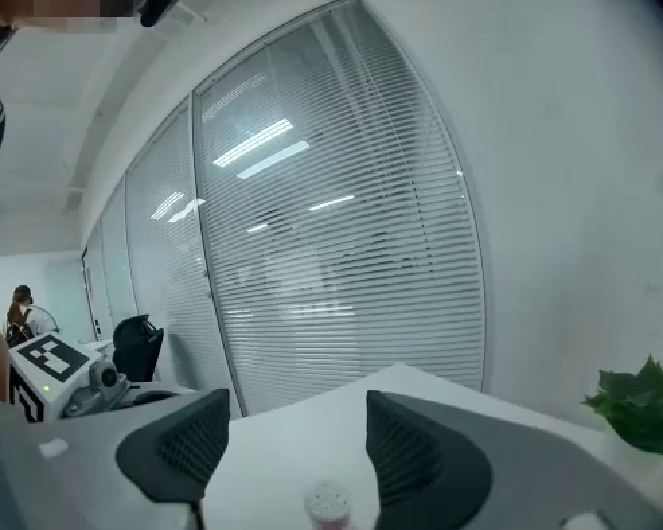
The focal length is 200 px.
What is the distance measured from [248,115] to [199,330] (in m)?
1.175

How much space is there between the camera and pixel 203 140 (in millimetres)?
932

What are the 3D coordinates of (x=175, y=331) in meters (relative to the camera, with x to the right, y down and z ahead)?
(-1.031, 0.431, 1.065)

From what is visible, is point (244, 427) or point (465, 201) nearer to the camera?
point (244, 427)

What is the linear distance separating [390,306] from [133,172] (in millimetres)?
2257

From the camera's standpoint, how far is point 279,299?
31.78 inches

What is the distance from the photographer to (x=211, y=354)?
943mm

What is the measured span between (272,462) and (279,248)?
0.699m

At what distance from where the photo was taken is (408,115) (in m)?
0.639

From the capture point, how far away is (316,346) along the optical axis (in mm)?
760

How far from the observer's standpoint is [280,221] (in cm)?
79.3

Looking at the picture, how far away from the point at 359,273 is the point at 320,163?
0.431 meters

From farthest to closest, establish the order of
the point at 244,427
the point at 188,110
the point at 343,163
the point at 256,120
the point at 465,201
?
1. the point at 188,110
2. the point at 256,120
3. the point at 343,163
4. the point at 465,201
5. the point at 244,427

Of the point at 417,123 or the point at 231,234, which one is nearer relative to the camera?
the point at 417,123

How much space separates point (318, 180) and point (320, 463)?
80.7 cm

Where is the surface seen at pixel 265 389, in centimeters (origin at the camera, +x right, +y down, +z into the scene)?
(-30.9, 61.1, 85.0)

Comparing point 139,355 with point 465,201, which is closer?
point 465,201

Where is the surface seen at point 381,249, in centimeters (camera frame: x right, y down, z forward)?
(16.6, -5.2, 68.5)

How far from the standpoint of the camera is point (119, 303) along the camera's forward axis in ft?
4.854

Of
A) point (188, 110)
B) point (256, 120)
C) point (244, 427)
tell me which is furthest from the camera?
point (188, 110)

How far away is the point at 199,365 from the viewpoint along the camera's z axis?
3.256 ft

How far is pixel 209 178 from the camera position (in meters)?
0.919

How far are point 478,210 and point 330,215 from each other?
0.484 metres
